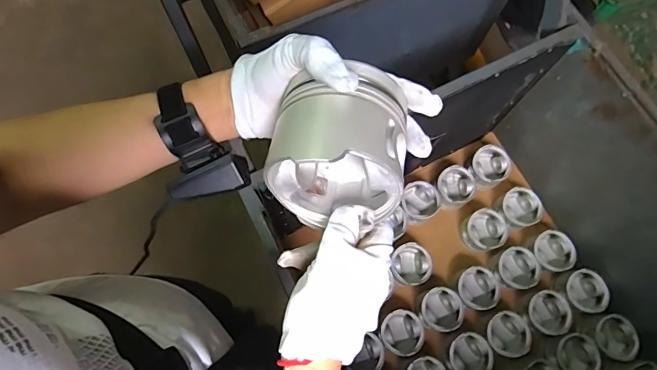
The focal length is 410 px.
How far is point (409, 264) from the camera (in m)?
1.03
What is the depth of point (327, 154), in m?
0.28
